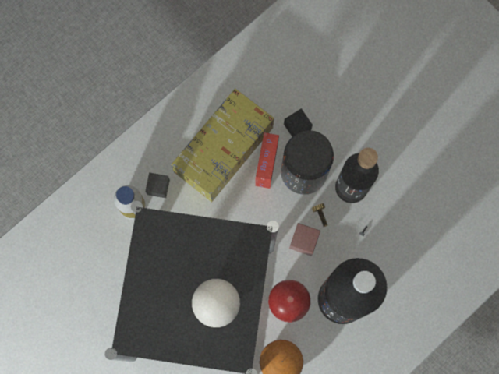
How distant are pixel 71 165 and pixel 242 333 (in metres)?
1.274

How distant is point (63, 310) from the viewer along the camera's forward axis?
5.122 feet

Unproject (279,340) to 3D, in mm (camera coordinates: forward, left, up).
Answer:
(1508, -51, -262)

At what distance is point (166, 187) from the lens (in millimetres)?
1579

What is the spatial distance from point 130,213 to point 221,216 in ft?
0.557

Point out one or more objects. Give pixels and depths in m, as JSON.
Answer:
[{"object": "ball", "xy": [216, 302], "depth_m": 1.251}, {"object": "bottle", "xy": [352, 291], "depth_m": 1.289}]

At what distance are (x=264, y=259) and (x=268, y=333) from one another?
265mm

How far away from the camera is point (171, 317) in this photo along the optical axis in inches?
51.80

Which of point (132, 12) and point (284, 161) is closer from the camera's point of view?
point (284, 161)

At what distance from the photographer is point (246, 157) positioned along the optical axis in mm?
1595

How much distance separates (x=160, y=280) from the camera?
132.7 cm

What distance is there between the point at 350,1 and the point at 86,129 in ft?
3.426

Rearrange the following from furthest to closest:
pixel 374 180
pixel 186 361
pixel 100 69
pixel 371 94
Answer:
pixel 100 69, pixel 371 94, pixel 374 180, pixel 186 361

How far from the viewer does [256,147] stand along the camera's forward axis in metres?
1.614

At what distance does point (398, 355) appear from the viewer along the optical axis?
1.546 meters

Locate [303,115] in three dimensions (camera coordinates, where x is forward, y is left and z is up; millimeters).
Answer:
(1597, -98, 129)

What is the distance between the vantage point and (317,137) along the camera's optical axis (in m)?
1.474

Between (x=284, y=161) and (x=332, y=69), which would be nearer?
(x=284, y=161)
